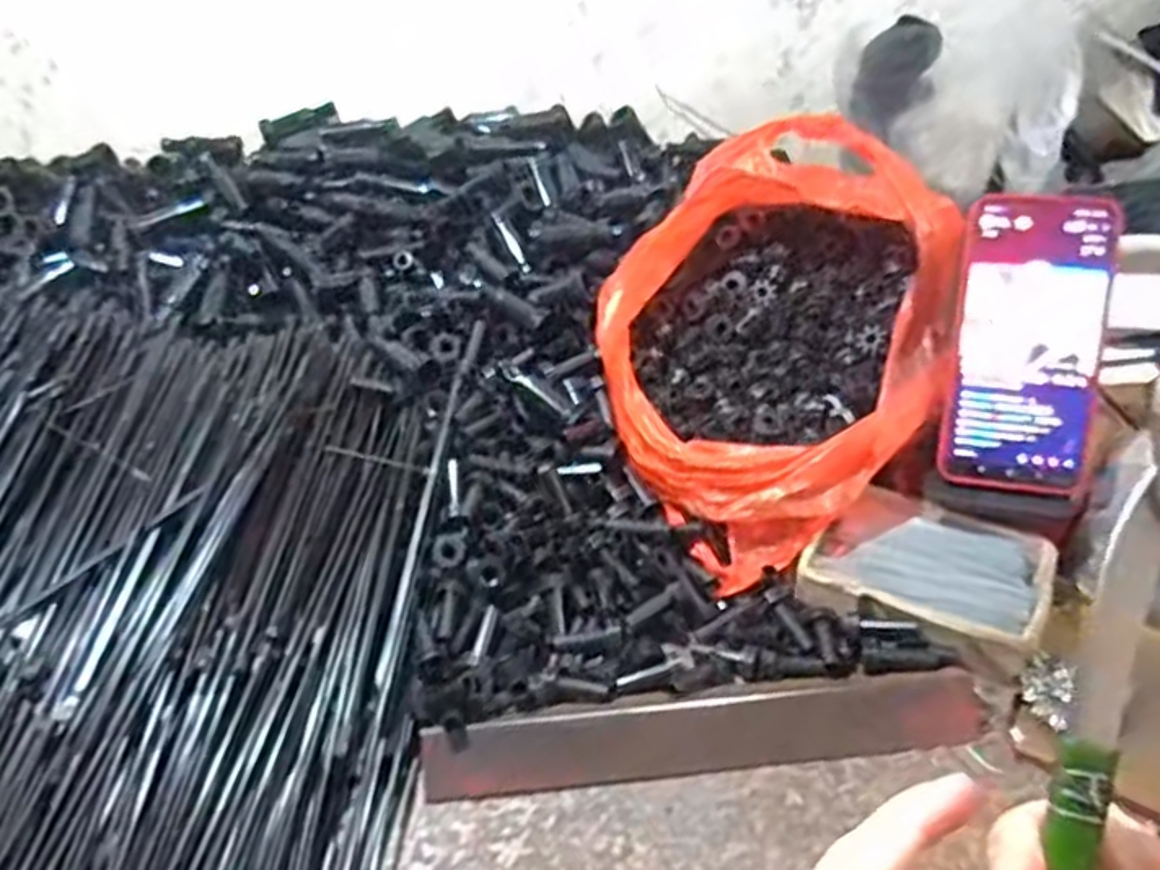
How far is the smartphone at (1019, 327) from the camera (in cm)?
51.6
